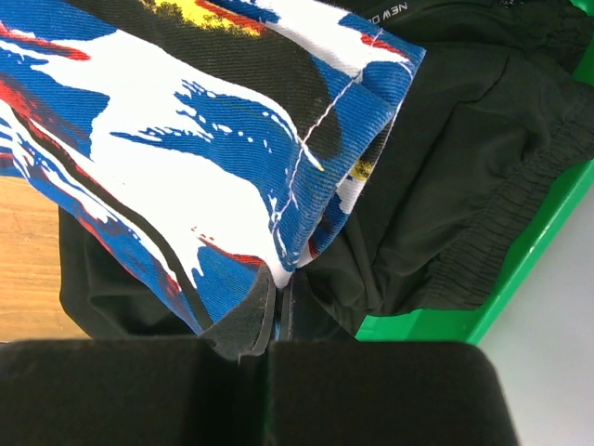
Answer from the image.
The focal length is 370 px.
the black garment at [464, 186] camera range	19.3 centimetres
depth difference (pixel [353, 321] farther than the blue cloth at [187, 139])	15.4 centimetres
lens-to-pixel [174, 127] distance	13.7 centimetres
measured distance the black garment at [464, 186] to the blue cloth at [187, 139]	14.3 centimetres
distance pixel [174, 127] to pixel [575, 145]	18.7 centimetres
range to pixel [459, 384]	3.1 centimetres
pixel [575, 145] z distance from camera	17.6 centimetres
